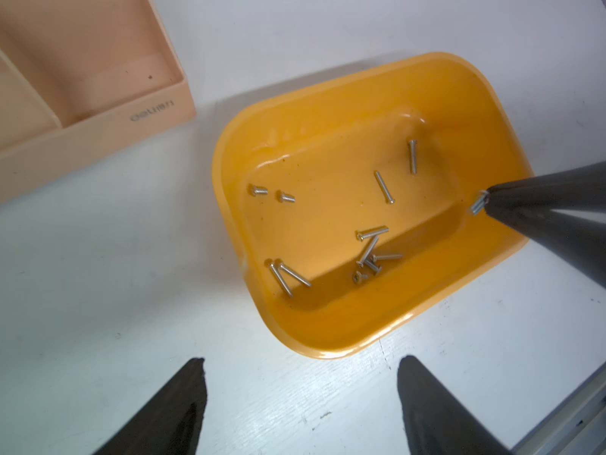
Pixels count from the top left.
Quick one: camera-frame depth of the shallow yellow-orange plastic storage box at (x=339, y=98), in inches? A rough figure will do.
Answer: That's 8 in.
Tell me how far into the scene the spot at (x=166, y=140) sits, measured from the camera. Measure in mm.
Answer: Roughly 216 mm.
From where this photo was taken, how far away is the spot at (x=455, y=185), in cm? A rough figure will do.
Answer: Around 27 cm.
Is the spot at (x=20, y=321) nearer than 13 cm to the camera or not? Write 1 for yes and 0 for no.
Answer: 0
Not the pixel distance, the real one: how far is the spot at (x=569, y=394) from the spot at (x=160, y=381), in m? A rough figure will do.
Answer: About 0.40 m, straight-line.
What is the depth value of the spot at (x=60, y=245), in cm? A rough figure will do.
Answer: Around 19 cm.
